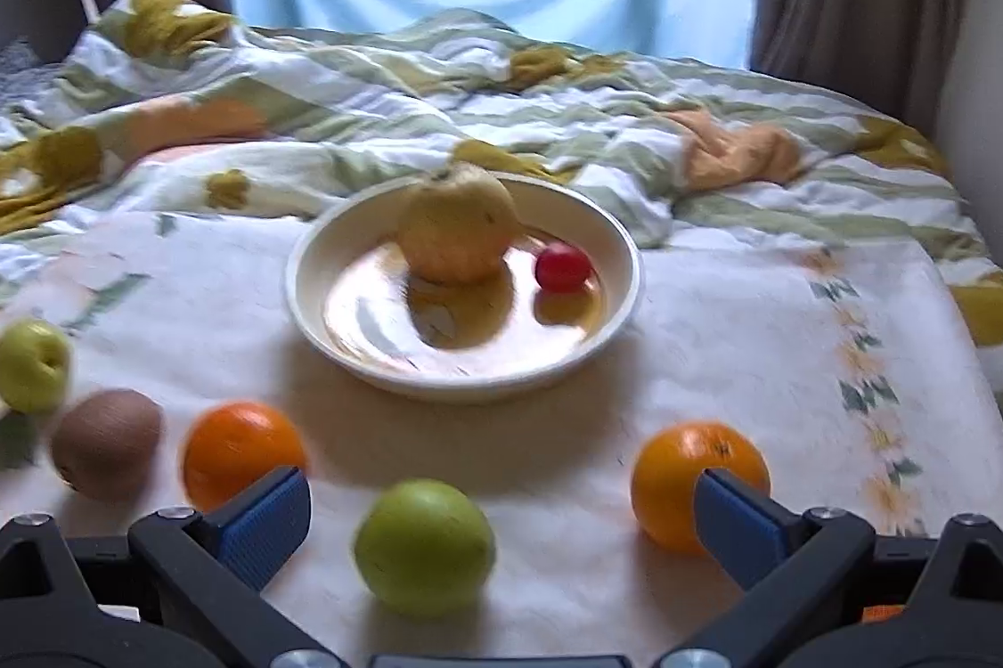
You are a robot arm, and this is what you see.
Q1. First claim: the small red tomato seen at (559,270) is closer to the camera than the green apple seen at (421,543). Second claim: the green apple is closer to the camera than the small red tomato seen at (559,270). Which should be accepted, the first claim or the second claim?
A1. The second claim

Q2. Would the brown kiwi have to shift right in the image to move horizontally toward the green apple?
A2. Yes

Q3. Suppose this photo were printed on window glass so it reads correctly from indoors. Seen from indoors, is the brown kiwi to the right or left of the green apple?
A3. Left

Q4. With y measured upward from the image's bottom edge, is the y of the brown kiwi less than the y of the green apple?
A4. No

Q5. If a sensor reports each object's distance from the lens in meters, which reading would be higher, the small red tomato seen at (559,270) or the green apple?
A5. The small red tomato

